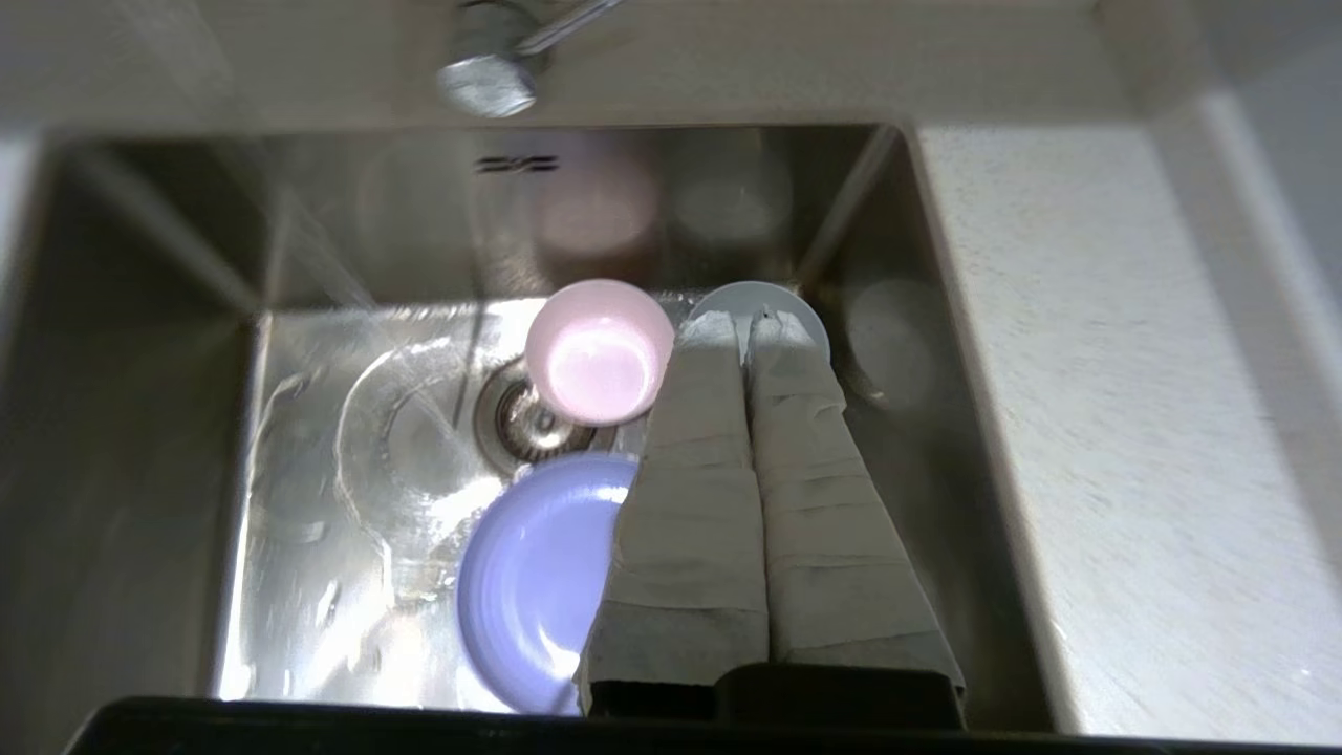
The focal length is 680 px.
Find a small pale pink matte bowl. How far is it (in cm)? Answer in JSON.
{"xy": [603, 333], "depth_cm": 58.5}
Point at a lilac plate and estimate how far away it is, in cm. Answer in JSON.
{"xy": [538, 552], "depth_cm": 51.6}
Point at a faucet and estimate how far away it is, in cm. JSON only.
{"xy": [500, 38], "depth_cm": 34.6}
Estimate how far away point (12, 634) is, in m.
0.33
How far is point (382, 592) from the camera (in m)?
0.51
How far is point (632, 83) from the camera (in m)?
0.43
